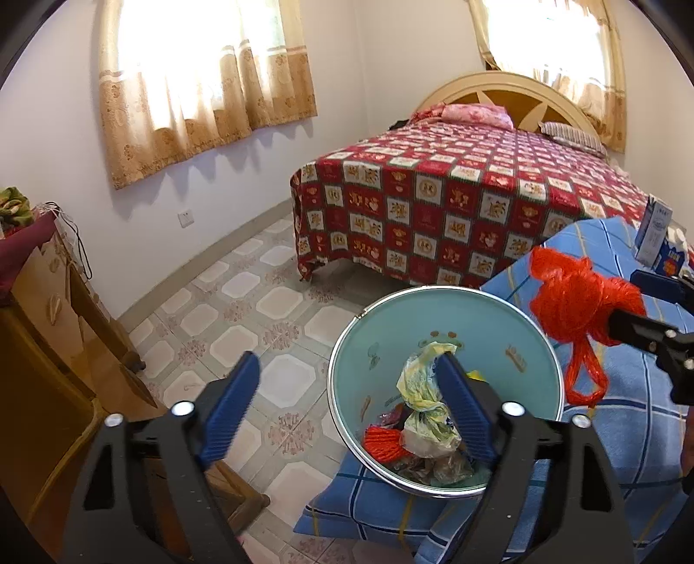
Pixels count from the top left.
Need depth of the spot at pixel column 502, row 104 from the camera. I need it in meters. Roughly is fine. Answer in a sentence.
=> Its depth is about 1.7 m.
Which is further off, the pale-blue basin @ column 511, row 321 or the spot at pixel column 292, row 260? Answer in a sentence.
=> It would be the spot at pixel column 292, row 260.
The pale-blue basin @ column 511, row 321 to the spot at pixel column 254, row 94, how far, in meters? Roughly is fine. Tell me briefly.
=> Around 1.7 m, point to point.
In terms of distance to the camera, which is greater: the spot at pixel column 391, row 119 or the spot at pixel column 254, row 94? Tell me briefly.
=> the spot at pixel column 391, row 119
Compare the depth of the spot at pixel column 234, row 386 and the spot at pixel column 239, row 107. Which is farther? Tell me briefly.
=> Probably the spot at pixel column 239, row 107.
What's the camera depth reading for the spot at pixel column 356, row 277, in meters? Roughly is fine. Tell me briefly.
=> 1.3 m or so.
